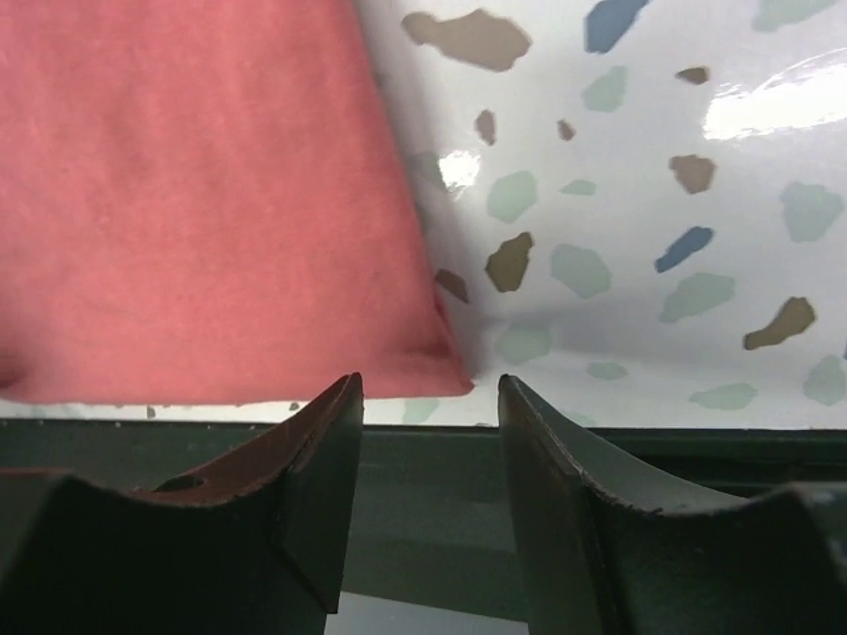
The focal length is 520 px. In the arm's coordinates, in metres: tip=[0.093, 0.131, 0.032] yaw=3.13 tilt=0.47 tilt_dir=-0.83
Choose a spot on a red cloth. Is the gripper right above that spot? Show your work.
Red cloth: at (213, 244)
Spot straight below the gripper: (447, 356)
Gap right in the image ≈ -0.077 m
Gap up in the image ≈ 0.029 m
Image right, in the arm's axes = (cos(yaw), sin(yaw)) = (cos(3.13), sin(3.13)) = (-1.000, 0.012)
Image up, in the arm's axes = (-sin(yaw), cos(yaw)) = (-0.012, -1.000)
Move = gap right × image right + gap up × image up = -0.077 × (-1.000, 0.012) + 0.029 × (-0.012, -1.000) = (0.077, -0.030) m
Target = tip + move = (0.093, 0.131) + (0.077, -0.030) = (0.170, 0.101) m
Length of the move = √(0.077² + (-0.030)²) = 0.083 m
Lined up (within 0.02 m)? 0.083 ≥ 0.02, so no
